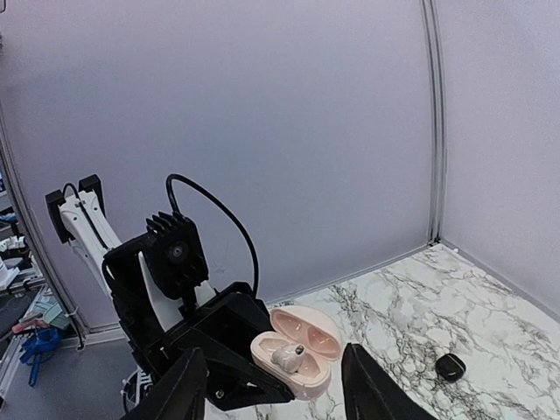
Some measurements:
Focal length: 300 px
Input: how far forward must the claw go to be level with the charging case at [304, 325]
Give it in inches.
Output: approx. 2 inches
